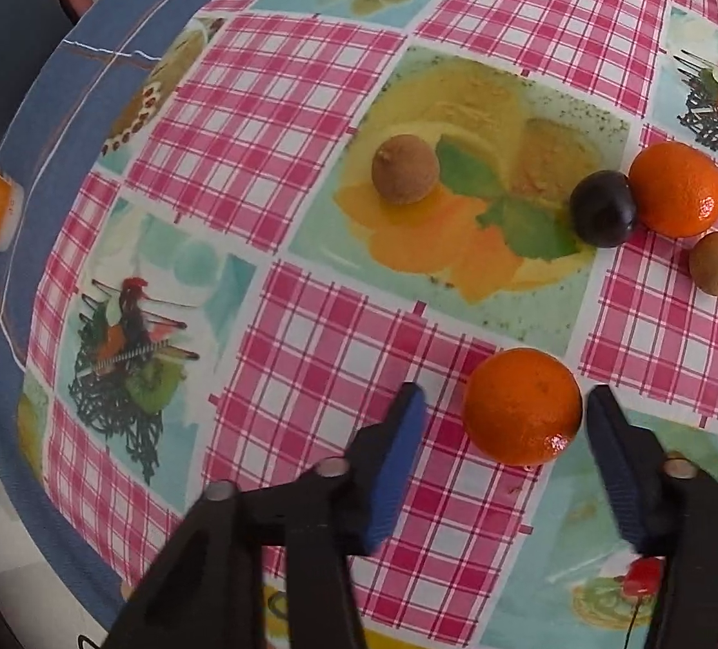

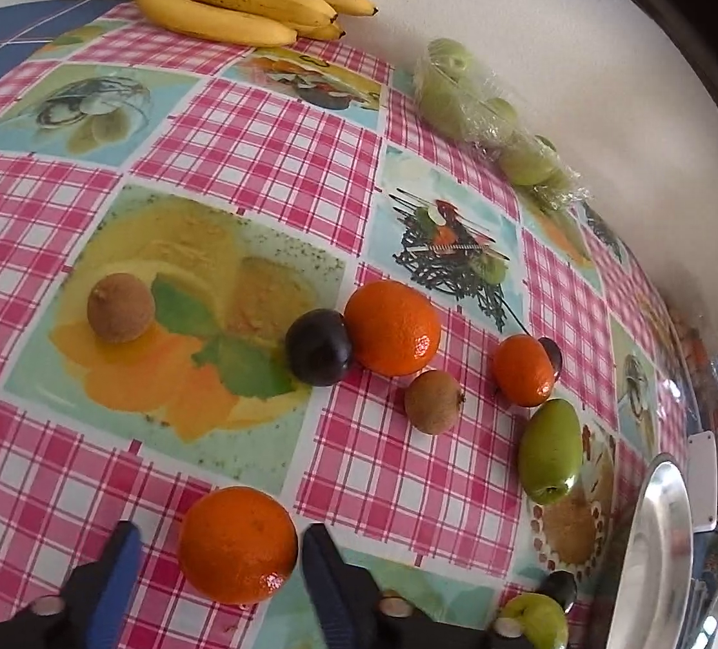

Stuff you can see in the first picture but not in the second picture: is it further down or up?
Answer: down
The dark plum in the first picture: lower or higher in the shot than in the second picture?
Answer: higher
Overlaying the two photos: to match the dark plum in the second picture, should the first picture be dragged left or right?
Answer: left
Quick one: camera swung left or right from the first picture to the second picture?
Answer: right
